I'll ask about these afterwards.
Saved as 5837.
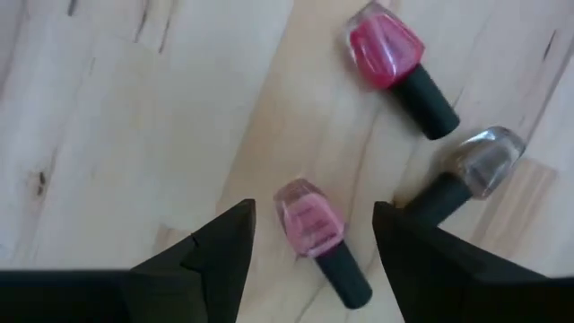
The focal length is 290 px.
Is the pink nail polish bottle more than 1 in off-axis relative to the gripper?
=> no
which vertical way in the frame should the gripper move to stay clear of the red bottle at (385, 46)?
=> down
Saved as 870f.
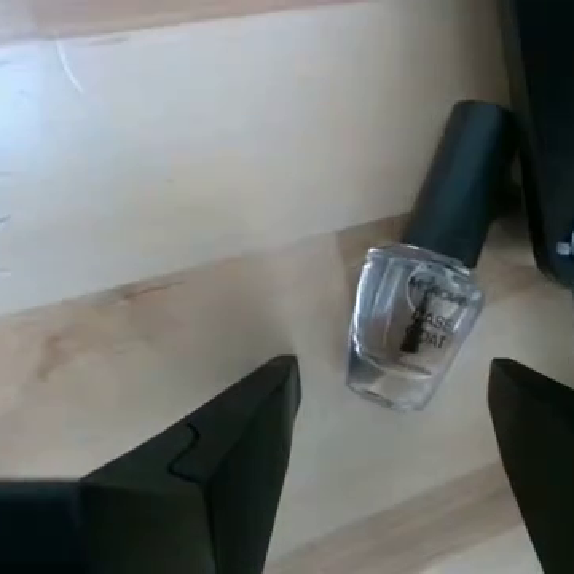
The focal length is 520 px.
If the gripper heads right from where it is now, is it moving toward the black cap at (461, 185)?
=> yes
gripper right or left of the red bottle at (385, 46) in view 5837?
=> left
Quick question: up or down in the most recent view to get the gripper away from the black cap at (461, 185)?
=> down
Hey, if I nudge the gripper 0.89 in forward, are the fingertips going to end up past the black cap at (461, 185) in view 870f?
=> yes
